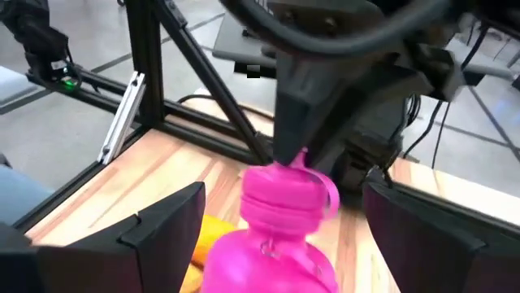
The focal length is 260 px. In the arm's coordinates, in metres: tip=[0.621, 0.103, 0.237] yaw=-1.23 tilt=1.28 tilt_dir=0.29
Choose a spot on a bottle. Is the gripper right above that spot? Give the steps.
Bottle: pixel (264, 260)
Going straight down, the gripper lands at: (275, 222)
Gap right in the image ≈ -0.002 m
Gap up in the image ≈ -0.012 m
Image right, in the arm's axes = (cos(yaw), sin(yaw)) = (cos(-1.23), sin(-1.23)) = (0.334, -0.942)
Image up, in the arm's axes = (-sin(yaw), cos(yaw)) = (0.942, 0.334)
Move = gap right * image right + gap up * image up = -0.002 * (0.334, -0.942) + (-0.012) * (0.942, 0.334) = (-0.012, -0.002) m
New position = tip + move = (0.621, 0.103) + (-0.012, -0.002) = (0.609, 0.101) m
Distance to move = sqrt((-0.012)^2 + (-0.002)^2) = 0.012 m
Lined up (within 0.02 m)? 0.012 < 0.02, so yes
